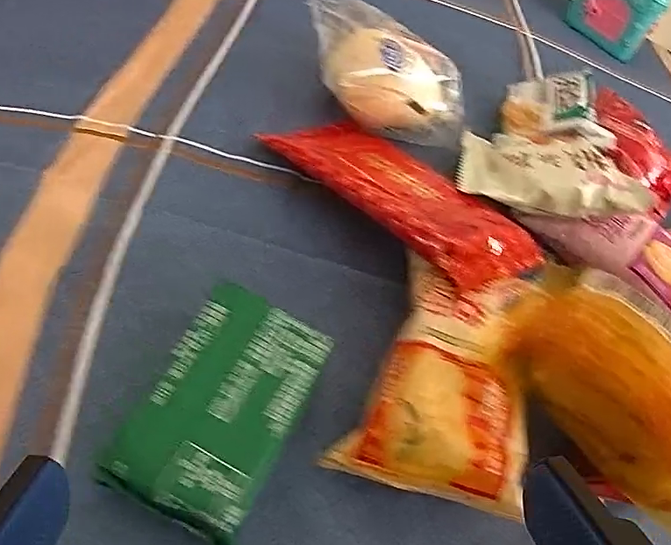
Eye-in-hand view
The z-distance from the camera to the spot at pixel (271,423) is 0.147 m.
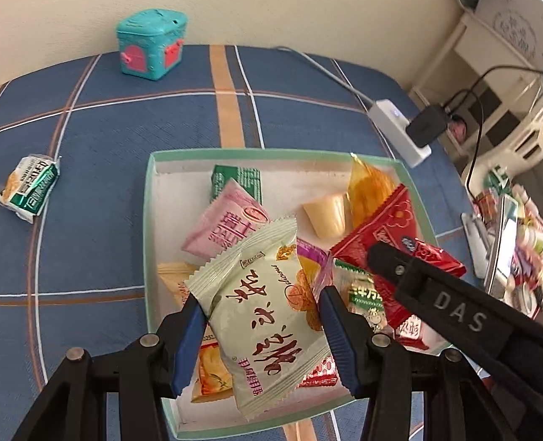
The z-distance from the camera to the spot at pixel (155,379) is 0.060 m.
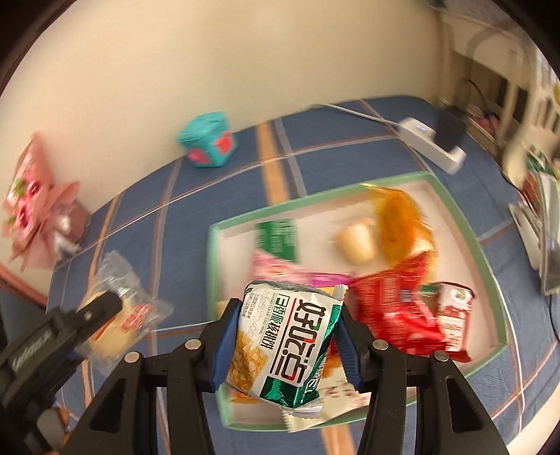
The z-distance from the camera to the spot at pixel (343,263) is 0.223 m.
